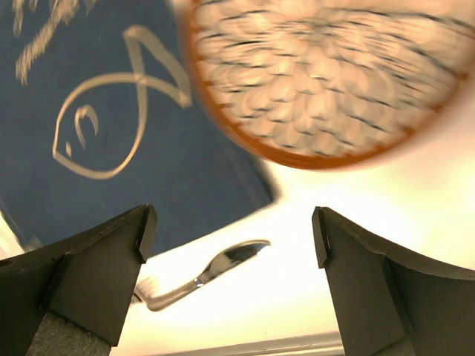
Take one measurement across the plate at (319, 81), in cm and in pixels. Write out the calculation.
True size: about 19.1 cm
Edge pixels: (197, 84), (459, 84)
Apparent size = 459 - 197 = 262 px
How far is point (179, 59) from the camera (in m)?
0.276
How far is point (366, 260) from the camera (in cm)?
9.0
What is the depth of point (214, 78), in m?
0.244
